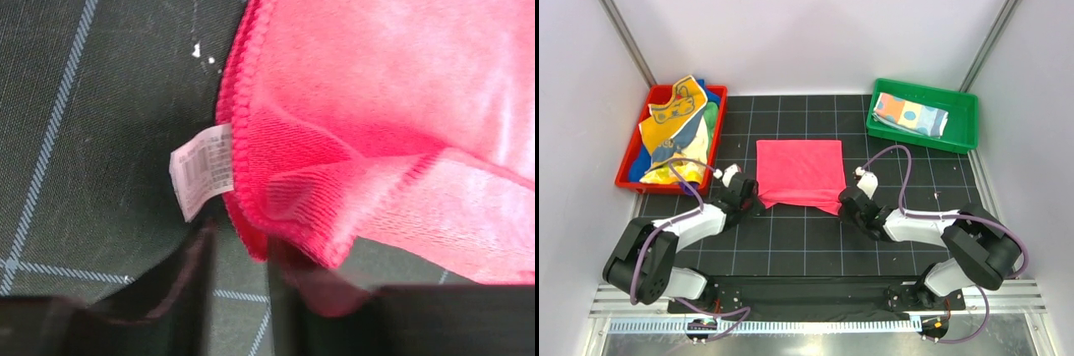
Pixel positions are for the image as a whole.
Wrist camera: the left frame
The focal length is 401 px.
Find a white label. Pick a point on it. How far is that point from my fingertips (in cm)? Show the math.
Where the fingertips would meet: pixel (240, 234), depth ~ 14.9 cm
White label: pixel (202, 171), depth ~ 13.8 cm
Ahead = object depth - fingertip depth = 13.8 - 14.9 = -1.1 cm
Right of the fingertips ~ -1.3 cm
Down from the fingertips ~ -2.3 cm
Total distance = sqrt(ahead**2 + right**2 + down**2) = sqrt((-1.1)**2 + (-1.3)**2 + (-2.3)**2) = 2.9 cm
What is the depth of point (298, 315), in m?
0.07
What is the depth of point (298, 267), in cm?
9.8
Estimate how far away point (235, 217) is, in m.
0.14
